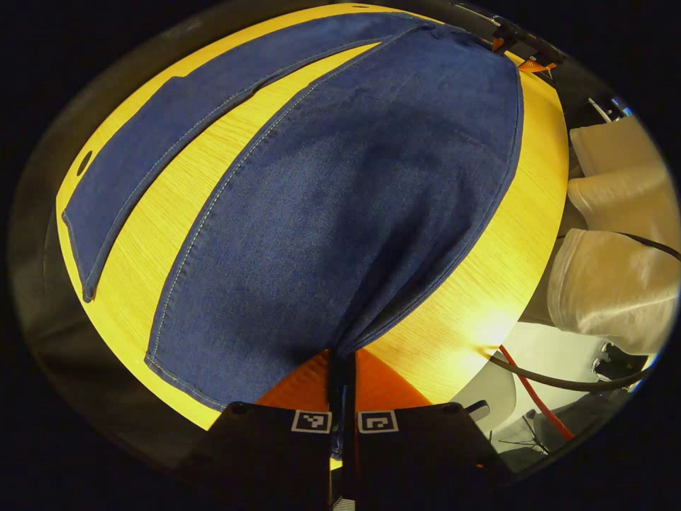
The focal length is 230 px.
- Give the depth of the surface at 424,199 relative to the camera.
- 5.1 inches
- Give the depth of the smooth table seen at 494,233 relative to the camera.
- 5.1 inches
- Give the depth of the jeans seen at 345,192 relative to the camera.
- 5.2 inches
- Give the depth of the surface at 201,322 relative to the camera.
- 4.9 inches
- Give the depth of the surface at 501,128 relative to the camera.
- 5.5 inches
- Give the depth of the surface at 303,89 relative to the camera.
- 5.6 inches
